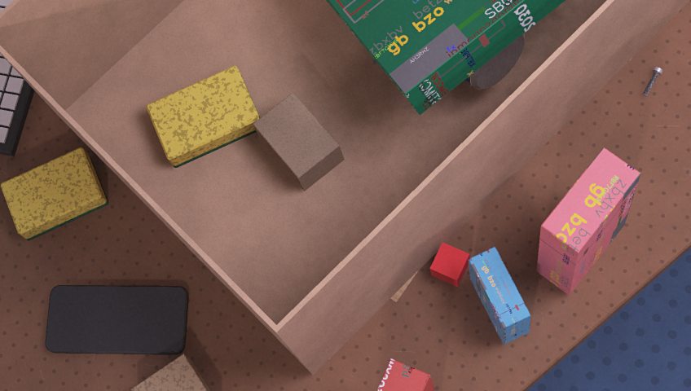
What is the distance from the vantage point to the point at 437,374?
4.218 feet

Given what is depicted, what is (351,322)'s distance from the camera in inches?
49.77

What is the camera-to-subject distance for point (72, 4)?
1.28 metres

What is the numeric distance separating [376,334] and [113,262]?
0.929 ft

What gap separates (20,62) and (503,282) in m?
0.51

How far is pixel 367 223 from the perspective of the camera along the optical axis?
133.5cm

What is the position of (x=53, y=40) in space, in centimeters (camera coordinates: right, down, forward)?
(-28.8, -15.3, 129.7)

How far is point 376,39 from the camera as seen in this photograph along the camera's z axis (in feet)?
4.07

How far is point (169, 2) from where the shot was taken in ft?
4.63

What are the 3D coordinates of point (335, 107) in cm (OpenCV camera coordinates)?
(-1.1, -9.2, 137.6)

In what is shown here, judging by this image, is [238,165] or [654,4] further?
[238,165]

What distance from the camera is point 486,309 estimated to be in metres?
1.29

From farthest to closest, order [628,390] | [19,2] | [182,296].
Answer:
[628,390] > [182,296] > [19,2]

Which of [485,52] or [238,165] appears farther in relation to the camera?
[238,165]

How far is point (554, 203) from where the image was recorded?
1322 mm

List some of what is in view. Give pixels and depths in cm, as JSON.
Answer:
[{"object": "box", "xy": [586, 221], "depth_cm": 113.8}]

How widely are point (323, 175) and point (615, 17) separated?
0.34 meters

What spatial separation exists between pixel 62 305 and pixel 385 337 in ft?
1.09
